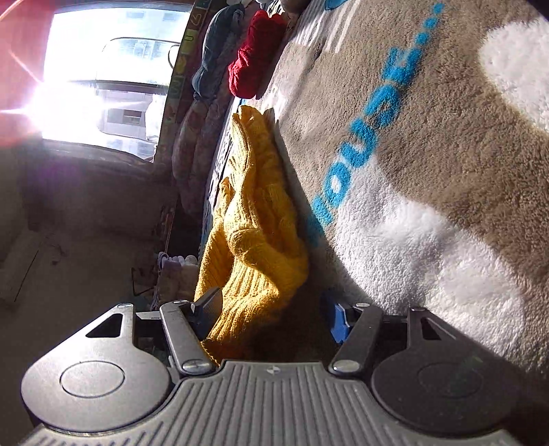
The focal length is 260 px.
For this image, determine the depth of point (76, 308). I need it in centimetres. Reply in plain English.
In camera coordinates, point (76, 308) has a depth of 159.7 centimetres.
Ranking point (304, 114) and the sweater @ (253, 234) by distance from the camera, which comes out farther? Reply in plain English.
Ranking point (304, 114) and the sweater @ (253, 234) by depth, the farther comes out as point (304, 114).
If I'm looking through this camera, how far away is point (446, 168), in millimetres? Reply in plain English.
From the lens, point (446, 168) is about 86 millimetres away.
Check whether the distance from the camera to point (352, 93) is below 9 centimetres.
No
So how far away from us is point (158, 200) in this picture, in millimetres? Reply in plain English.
From the lens, point (158, 200) is about 2087 millimetres away.
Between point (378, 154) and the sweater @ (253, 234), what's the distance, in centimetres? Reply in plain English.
The actual distance between point (378, 154) and the sweater @ (253, 234) is close to 8.6 centimetres.
